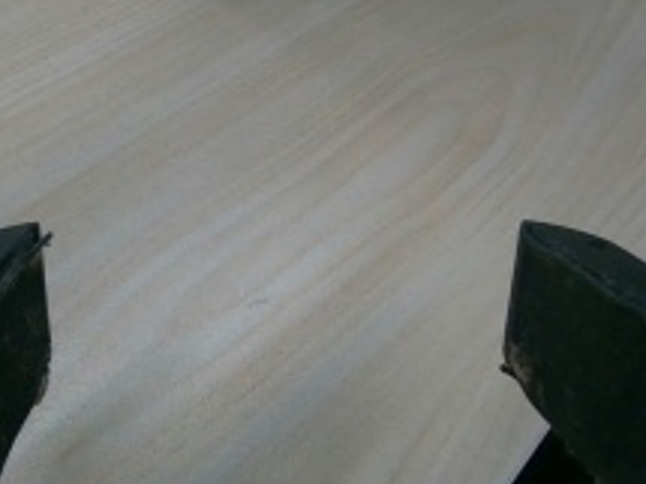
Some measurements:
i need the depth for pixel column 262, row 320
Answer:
Roughly 13.7 centimeters from the viewpoint.
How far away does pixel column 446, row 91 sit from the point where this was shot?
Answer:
Somewhere near 19.1 centimeters.
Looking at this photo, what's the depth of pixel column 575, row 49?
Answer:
Pixel column 575, row 49 sits about 21.7 centimeters away.
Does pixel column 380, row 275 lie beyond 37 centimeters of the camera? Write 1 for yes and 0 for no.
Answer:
0
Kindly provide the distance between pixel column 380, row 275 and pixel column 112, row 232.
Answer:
approx 6.1 centimeters
